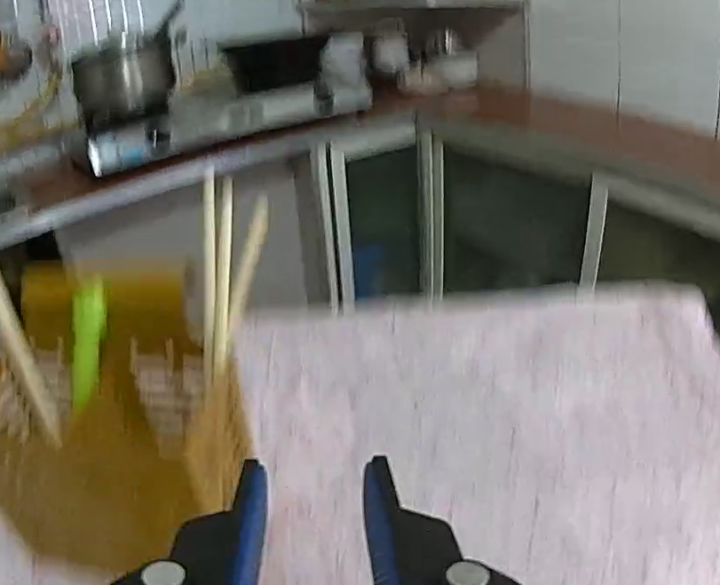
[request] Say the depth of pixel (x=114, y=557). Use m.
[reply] 0.251
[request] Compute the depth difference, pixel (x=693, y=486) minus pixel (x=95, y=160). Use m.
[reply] -0.651
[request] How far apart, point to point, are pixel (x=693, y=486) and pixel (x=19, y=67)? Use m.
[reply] 1.585
